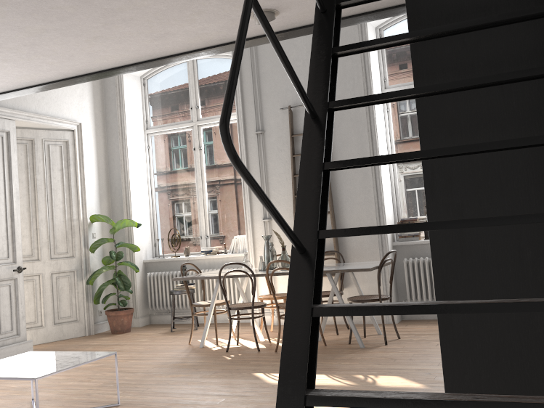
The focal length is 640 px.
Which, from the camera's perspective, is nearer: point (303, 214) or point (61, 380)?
point (303, 214)

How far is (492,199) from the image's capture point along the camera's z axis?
8.04ft

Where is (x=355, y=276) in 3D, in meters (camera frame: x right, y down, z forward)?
(1.02, 0.89, 7.97)

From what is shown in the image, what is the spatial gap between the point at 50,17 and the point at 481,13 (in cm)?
226

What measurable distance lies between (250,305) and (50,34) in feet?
12.8

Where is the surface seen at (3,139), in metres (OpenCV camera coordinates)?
(-3.23, -0.77, 7.58)

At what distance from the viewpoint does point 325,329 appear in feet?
25.3

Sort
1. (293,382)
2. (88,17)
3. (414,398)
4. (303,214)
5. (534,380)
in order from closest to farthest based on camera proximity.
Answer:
(414,398), (293,382), (303,214), (534,380), (88,17)

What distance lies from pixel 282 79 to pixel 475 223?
6.81m

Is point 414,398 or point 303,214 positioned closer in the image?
point 414,398

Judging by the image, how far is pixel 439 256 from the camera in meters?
2.52

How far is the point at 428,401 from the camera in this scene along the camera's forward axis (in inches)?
63.2

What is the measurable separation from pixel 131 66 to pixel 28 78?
805 millimetres

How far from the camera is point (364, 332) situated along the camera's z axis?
693 centimetres

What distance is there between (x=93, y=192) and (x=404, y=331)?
4.67 metres

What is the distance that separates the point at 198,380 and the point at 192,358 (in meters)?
1.03

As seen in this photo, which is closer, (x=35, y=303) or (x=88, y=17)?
(x=88, y=17)

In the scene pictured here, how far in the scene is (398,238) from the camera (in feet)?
26.3

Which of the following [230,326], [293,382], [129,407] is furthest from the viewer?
[230,326]

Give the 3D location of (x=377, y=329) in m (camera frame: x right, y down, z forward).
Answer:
(1.14, 1.36, 7.08)

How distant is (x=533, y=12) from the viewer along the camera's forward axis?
204 cm

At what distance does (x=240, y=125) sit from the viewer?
8.59 meters

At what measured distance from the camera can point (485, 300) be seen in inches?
67.2
